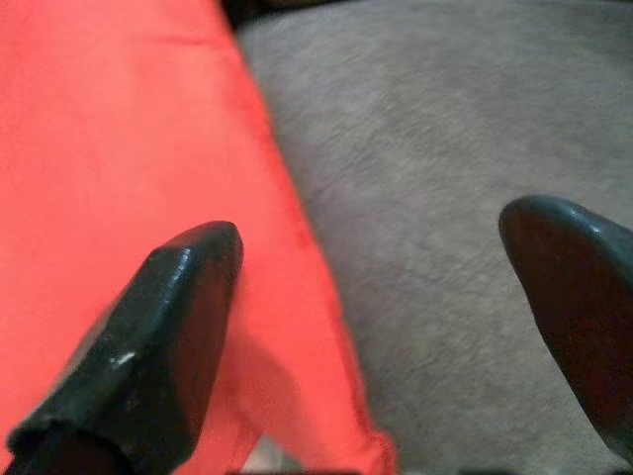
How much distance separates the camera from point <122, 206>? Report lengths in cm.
Roughly 12.6 cm
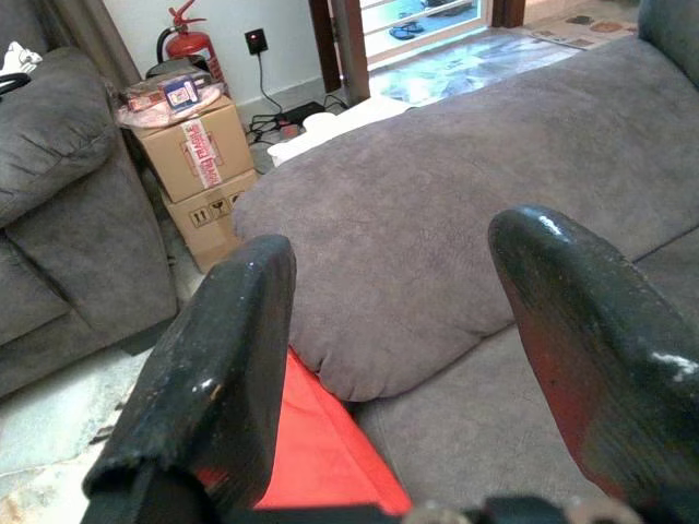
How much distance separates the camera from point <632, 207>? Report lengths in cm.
Roughly 44.6 cm
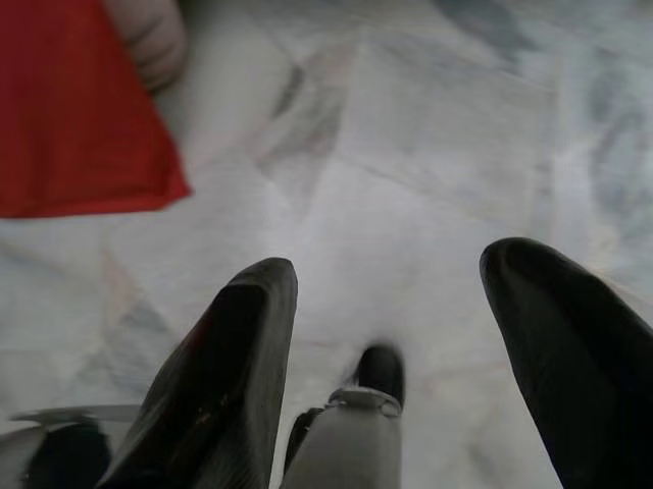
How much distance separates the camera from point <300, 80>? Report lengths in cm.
Roughly 67.9 cm
